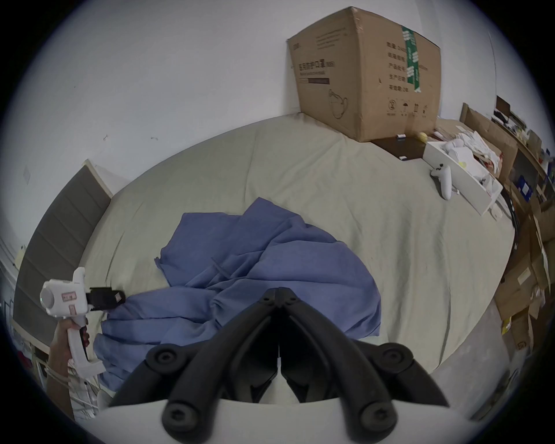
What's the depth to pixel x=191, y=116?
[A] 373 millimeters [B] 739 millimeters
[B]
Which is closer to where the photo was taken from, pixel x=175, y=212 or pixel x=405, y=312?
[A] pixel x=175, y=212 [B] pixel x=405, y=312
[B]
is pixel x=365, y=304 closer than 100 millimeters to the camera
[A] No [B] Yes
[A]
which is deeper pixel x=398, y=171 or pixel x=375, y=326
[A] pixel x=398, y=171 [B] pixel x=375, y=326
[A]
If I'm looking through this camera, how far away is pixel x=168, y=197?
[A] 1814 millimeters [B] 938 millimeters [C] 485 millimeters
[C]
